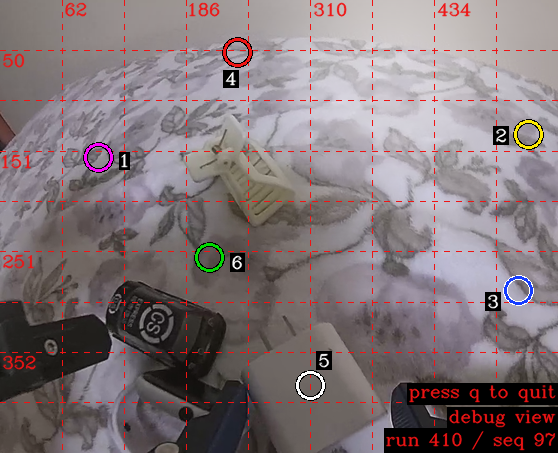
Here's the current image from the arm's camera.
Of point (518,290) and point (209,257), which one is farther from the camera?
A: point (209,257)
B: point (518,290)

A: point (209,257)

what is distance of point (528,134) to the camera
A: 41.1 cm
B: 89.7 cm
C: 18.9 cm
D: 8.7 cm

C: 18.9 cm

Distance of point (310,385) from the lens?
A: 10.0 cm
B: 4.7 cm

A: 10.0 cm

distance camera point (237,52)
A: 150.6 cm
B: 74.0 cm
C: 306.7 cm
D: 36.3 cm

D: 36.3 cm

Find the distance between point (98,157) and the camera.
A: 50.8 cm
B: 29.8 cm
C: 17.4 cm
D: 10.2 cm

B: 29.8 cm

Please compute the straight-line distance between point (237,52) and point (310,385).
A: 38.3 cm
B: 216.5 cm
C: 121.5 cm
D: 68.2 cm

A: 38.3 cm

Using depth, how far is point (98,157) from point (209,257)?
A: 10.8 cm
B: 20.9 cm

B: 20.9 cm

